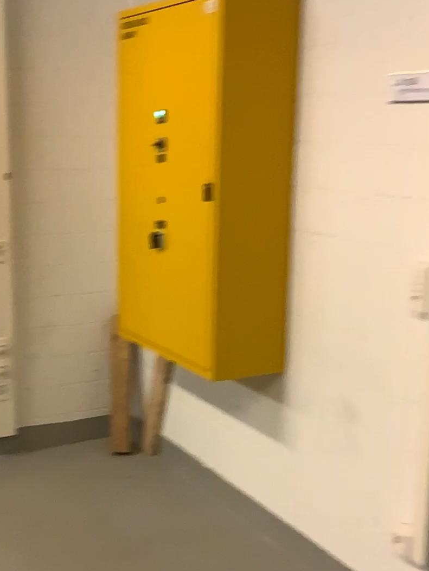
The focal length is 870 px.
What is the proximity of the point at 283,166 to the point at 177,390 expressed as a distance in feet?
4.27

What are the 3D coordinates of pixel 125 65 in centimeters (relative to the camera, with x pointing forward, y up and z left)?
(343, 87, 35)

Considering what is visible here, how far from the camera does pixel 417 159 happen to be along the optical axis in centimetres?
250

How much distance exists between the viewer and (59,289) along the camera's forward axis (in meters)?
4.06

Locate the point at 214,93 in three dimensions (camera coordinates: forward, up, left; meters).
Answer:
(2.83, 0.62, 0.00)

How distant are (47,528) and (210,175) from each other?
4.97 feet

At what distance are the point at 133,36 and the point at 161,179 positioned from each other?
0.61 metres

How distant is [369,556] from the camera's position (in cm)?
282

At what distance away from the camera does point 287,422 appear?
3.17 m

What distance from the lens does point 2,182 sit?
3784 millimetres

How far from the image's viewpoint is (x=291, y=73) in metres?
2.95

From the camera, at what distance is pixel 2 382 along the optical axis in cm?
394

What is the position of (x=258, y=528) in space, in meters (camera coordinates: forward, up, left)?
(3.33, -0.94, -0.17)

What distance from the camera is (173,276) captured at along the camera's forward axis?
3.18m

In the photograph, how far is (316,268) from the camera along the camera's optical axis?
9.68ft
